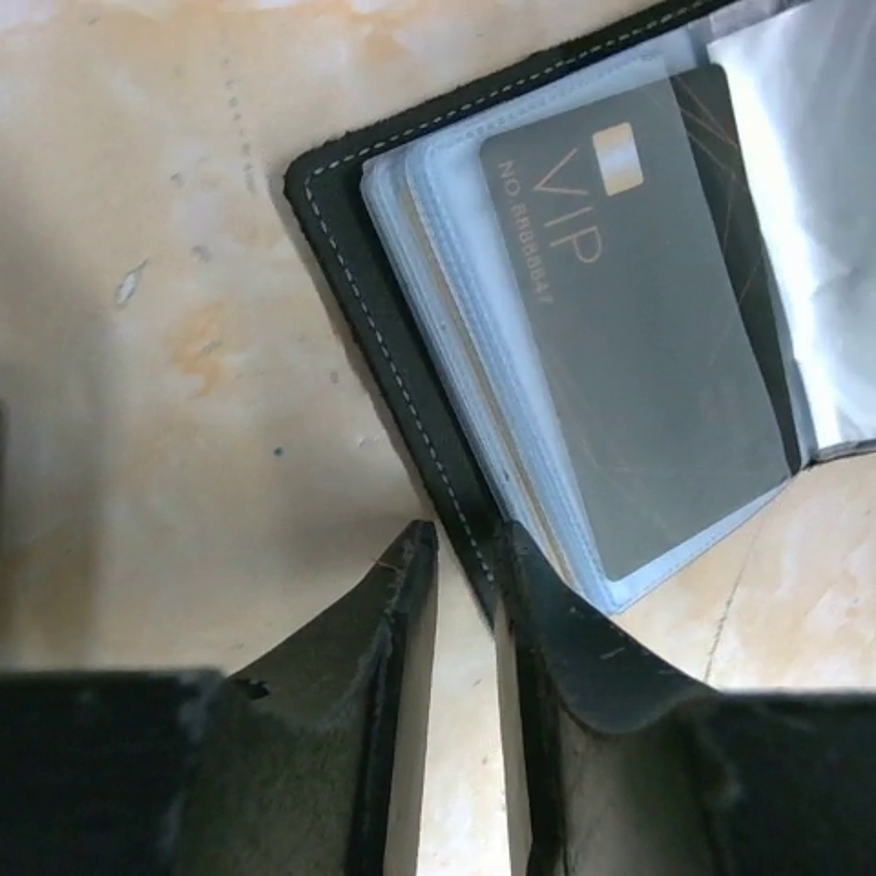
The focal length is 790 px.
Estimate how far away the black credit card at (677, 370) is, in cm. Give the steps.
Real size ≈ 8.3 cm
Edge pixels: (598, 102), (722, 519)
Size in the image = √((722 − 598)² + (519 − 102)²) = 435 px
Depth = focal length × real size / size in the image = 790 × 8.3 / 435 = 15.1 cm
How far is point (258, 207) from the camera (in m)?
0.13
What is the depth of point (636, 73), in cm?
14.1
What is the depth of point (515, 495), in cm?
14.9
